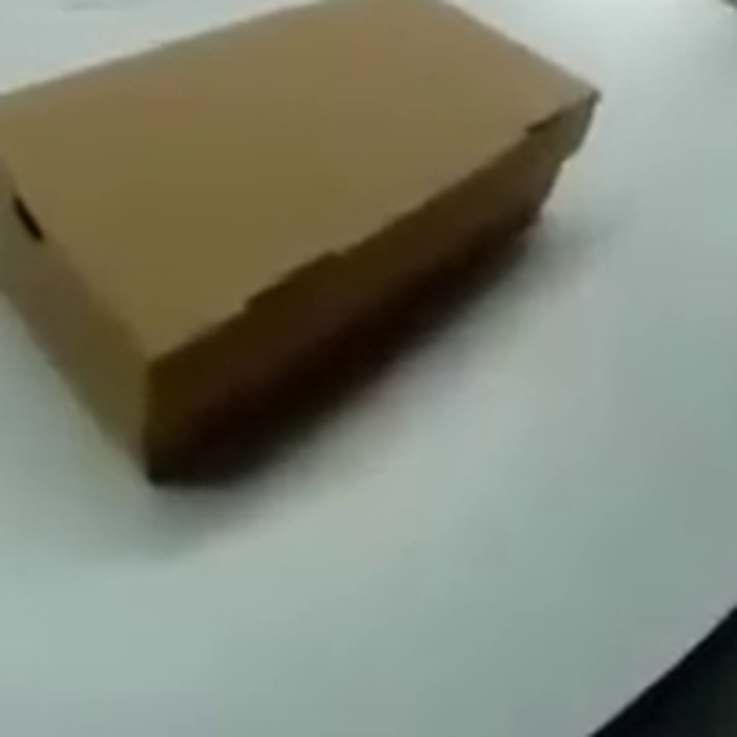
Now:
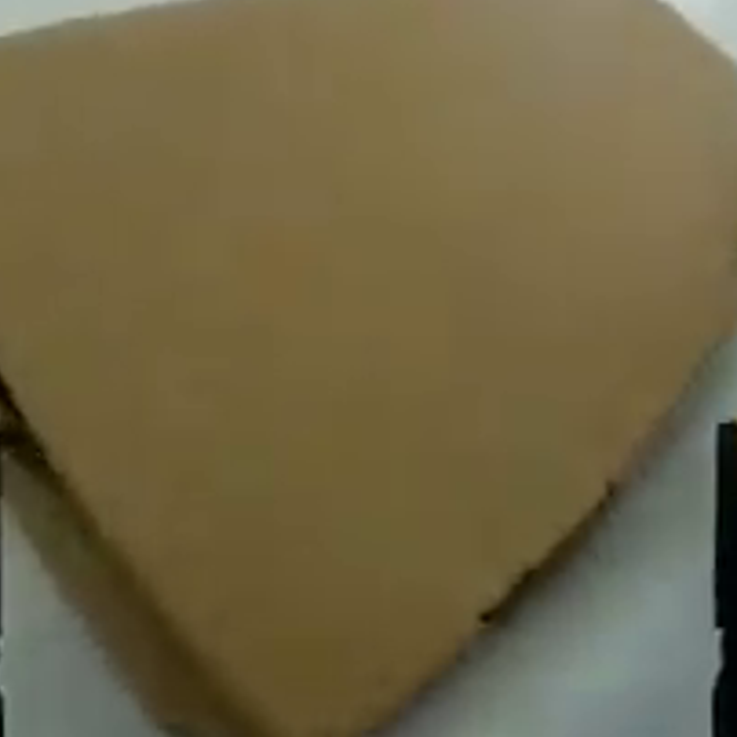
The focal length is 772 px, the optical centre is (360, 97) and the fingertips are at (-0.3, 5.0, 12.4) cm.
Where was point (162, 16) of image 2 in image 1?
[130, 61]
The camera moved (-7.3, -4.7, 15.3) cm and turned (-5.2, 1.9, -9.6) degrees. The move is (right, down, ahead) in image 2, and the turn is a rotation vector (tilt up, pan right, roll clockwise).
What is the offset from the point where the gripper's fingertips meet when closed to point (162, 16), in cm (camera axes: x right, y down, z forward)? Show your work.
Same point in image 1: (130, 61)
Lens distortion: too large to triangulate
Estimated depth: about 17.6 cm
Right of the camera = (x - centre x) * depth / focal length = (162 - 360) * 17.6 / 772 = -4.5 cm
Down from the camera = (y - centre y) * depth / focal length = (16 - 97) * 17.6 / 772 = -1.8 cm
From the fingertips = (right, down, depth) - fingertips = (-4.5, -1.8, 17.6) - (-0.3, 5.0, 12.4) = (-4.2, -6.8, 5.2) cm
Is that point where the fingertips would close? no
